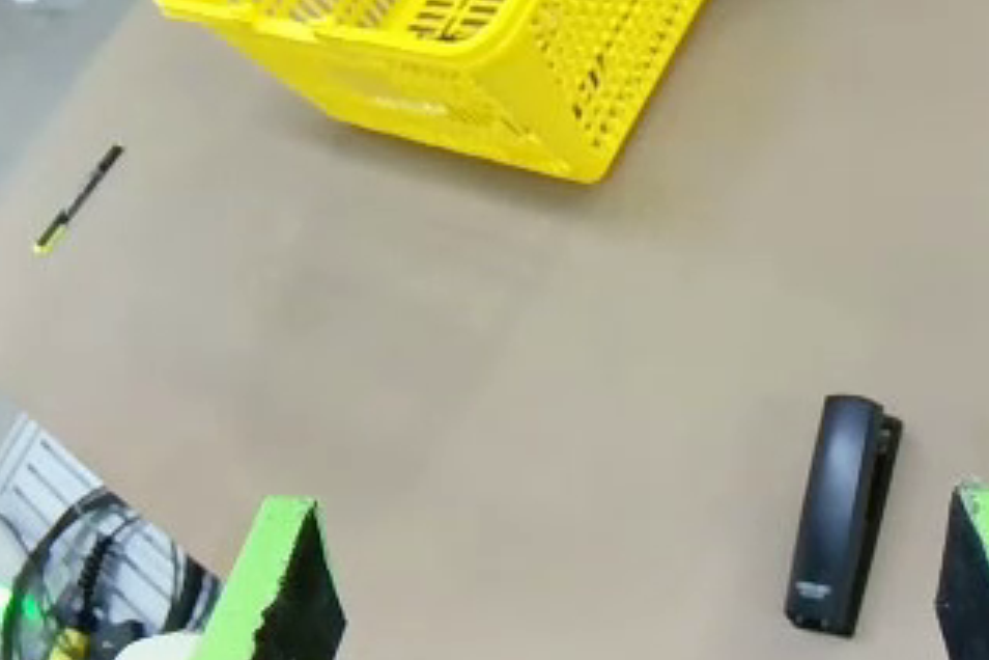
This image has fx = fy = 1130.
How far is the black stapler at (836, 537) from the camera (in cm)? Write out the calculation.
Actual size ≈ 11.7 cm
Edges: (816, 631), (866, 399)
Size in pixels = √((866 - 816)² + (631 - 399)²) = 237 px
Distance = focal length · actual size / size in pixels = 1130 · 11.7 / 237 = 55.8 cm
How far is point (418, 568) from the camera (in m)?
0.649
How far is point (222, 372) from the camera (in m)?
0.805
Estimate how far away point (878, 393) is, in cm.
59.9
